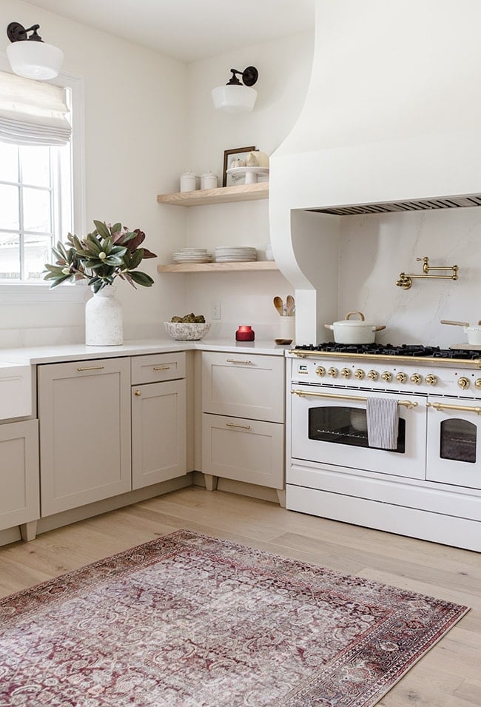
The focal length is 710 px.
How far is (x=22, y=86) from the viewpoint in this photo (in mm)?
3699

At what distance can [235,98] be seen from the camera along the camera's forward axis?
165 inches

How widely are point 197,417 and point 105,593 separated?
59.2 inches

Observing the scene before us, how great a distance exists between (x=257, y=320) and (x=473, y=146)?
1847 millimetres

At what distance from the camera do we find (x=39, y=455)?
3.20 metres

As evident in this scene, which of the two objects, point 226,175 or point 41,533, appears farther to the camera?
point 226,175

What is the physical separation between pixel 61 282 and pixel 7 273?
1.12 ft

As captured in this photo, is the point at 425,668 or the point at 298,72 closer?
the point at 425,668

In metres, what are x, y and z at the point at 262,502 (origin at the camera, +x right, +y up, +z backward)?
(0.12, -0.80, -3.85)

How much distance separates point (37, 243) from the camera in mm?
3957

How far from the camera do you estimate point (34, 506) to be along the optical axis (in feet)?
10.5

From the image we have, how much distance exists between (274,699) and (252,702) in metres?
0.07

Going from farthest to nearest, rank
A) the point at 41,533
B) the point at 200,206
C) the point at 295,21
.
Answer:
the point at 200,206
the point at 295,21
the point at 41,533

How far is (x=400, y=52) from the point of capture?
3227 mm

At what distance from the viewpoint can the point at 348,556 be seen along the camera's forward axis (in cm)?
306

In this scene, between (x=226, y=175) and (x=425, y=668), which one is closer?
(x=425, y=668)

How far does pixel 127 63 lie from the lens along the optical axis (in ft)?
14.1

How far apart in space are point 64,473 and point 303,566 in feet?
3.92

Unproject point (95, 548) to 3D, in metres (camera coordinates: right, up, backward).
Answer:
(-0.64, -0.86, -3.15)

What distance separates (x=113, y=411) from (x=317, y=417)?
1.02m

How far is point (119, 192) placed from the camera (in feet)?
14.1

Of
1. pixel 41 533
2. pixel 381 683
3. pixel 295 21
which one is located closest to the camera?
pixel 381 683

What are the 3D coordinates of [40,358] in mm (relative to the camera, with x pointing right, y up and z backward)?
(-889, -23, -3170)
